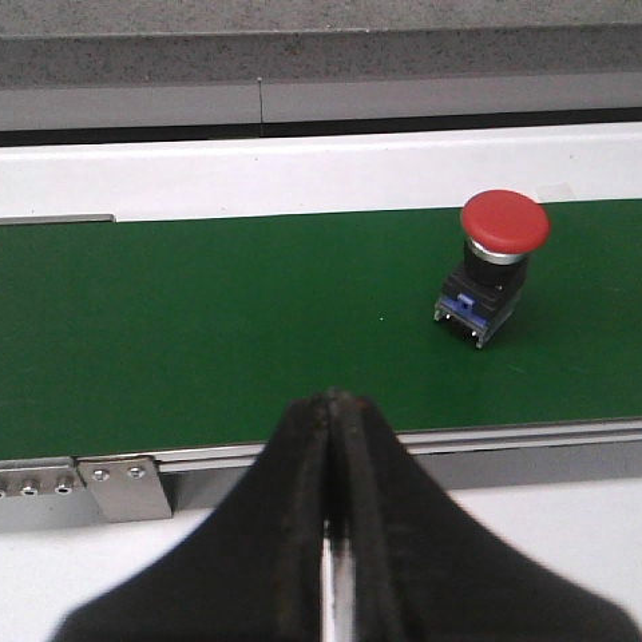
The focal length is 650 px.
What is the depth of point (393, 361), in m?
0.33
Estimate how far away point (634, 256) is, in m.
0.38
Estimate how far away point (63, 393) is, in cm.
31.0
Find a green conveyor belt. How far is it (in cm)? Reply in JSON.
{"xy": [102, 337], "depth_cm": 33.2}
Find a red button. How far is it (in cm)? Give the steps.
Location: (500, 220)
Opposite edges: (462, 222), (549, 222)
Apparent size = 549 − 462 = 87 px
Real size ≈ 3.7 cm
Depth = focal length × real size / apparent size = 650 × 3.7 / 87 = 27.6 cm
